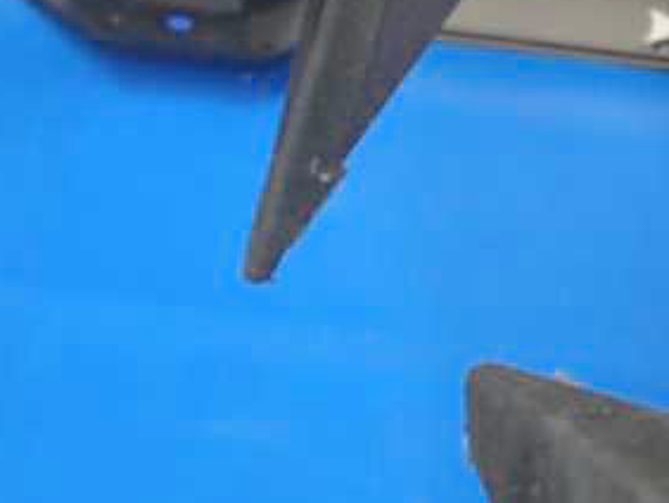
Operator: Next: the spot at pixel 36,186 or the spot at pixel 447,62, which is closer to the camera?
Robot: the spot at pixel 36,186
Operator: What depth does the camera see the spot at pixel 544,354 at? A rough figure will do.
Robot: approx. 0.62 m
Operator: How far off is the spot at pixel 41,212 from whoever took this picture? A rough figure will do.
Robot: approx. 0.64 m
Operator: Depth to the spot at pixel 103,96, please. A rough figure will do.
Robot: approx. 0.72 m
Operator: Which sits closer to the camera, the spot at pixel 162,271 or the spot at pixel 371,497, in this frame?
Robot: the spot at pixel 371,497
